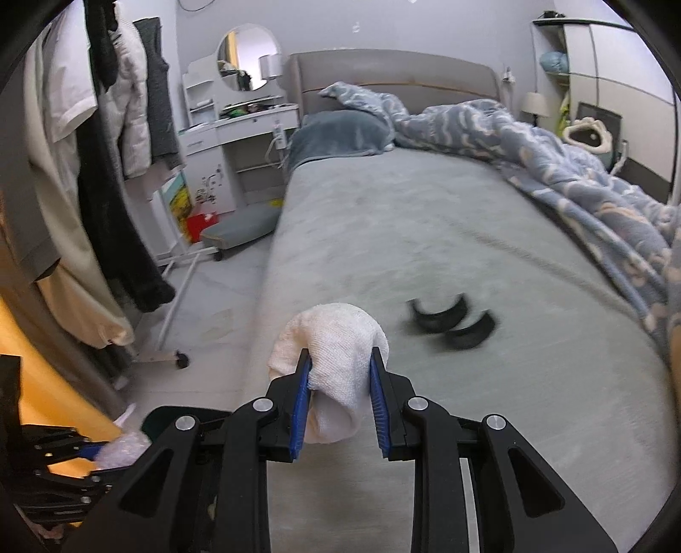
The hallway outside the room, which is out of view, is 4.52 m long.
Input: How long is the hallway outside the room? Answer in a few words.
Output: 4.52 m
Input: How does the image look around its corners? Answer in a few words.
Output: Dark, with a rounded vignette
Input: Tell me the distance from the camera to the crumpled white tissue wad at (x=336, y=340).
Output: About 10.7 centimeters.
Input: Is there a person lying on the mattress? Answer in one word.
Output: No
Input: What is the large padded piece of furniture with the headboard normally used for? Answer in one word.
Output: Sleeping
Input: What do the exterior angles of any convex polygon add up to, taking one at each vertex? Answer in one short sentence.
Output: They add up to 360 degrees.
